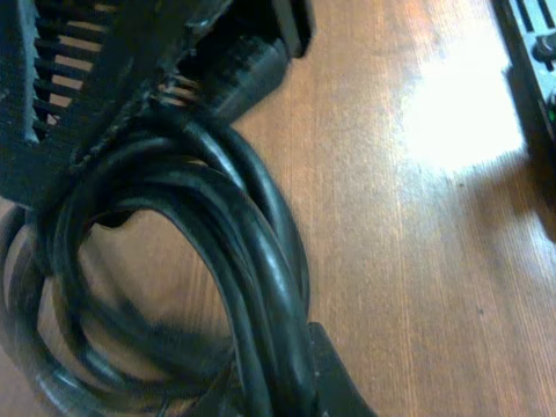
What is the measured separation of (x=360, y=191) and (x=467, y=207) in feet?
0.329

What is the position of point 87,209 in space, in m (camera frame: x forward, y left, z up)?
(0.106, 0.053, 0.000)

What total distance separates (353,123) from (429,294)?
0.195m

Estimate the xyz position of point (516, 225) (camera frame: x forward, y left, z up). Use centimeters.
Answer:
(32.8, -21.4, -1.5)

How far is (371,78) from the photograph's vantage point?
426 millimetres

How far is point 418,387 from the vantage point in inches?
11.77

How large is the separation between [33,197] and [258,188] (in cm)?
5.4

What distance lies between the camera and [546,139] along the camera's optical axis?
0.346m

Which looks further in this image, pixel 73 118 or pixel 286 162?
pixel 286 162

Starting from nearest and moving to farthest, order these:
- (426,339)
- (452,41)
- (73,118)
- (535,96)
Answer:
(73,118) < (426,339) < (535,96) < (452,41)

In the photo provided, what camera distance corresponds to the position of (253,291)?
69 millimetres

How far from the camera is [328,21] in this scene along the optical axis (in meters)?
0.475

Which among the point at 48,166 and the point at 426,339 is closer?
the point at 48,166

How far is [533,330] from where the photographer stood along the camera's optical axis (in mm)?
294

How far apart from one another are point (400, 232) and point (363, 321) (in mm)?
90

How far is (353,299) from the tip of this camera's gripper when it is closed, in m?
0.256

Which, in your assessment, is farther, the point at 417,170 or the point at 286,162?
the point at 286,162

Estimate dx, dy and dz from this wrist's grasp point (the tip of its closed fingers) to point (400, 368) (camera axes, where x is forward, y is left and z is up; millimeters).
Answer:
(212, -99, -100)

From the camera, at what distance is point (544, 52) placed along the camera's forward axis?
0.347 meters

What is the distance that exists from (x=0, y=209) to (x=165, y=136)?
50.5 cm

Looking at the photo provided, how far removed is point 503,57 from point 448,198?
0.594ft

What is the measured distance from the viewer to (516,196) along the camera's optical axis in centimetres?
33.7

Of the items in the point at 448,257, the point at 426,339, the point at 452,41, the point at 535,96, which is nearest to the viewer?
the point at 426,339

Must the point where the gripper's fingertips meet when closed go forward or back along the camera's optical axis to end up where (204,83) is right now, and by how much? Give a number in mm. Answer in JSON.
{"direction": "forward", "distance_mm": 28}

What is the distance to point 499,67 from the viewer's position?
392mm

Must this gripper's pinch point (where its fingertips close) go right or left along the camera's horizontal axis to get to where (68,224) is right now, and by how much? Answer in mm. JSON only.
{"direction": "left", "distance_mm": 61}

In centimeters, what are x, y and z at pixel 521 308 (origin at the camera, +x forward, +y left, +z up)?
(30.2, -20.3, -8.3)
